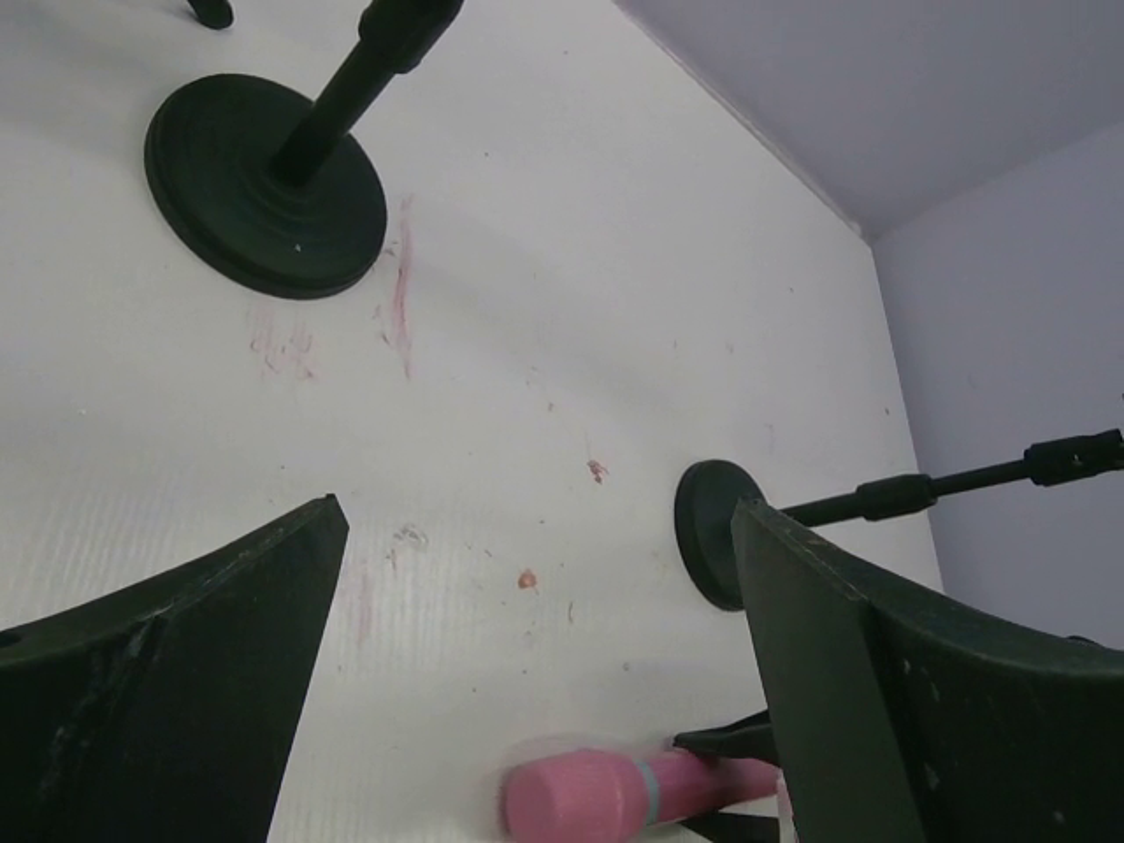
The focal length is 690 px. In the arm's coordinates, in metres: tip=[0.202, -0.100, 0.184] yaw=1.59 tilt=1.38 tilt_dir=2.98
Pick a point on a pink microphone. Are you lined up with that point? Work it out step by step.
Pink microphone: at (587, 794)
Spot straight below the gripper: (242, 614)
Gap right in the image: about 0.152 m
Gap up in the image: about -0.067 m
Image right, in the arm's axes = (cos(yaw), sin(yaw)) = (cos(1.59), sin(1.59)) = (-0.019, 1.000)
Image up, in the arm's axes = (-sin(yaw), cos(yaw)) = (-1.000, -0.019)
Move = gap right * image right + gap up * image up = 0.152 * (-0.019, 1.000) + (-0.067) * (-1.000, -0.019) = (0.064, 0.153) m
New position = tip + move = (0.202, -0.100) + (0.064, 0.153) = (0.266, 0.053) m
Distance to move = sqrt(0.064^2 + 0.153^2) = 0.166 m
Lined up (within 0.02 m)? 0.166 >= 0.02, so no
